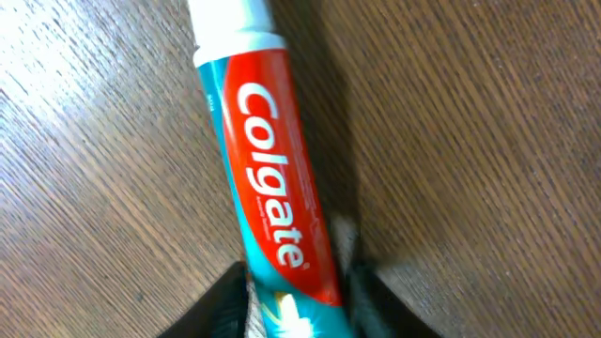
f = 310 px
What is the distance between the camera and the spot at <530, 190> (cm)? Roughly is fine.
9 cm
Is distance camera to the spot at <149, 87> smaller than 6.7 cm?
No
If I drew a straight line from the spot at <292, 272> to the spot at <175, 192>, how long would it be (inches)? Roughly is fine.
2 in
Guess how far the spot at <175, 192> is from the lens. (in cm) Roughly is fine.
10 cm
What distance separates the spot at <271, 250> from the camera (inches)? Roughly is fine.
3 in
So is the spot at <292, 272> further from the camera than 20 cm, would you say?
No
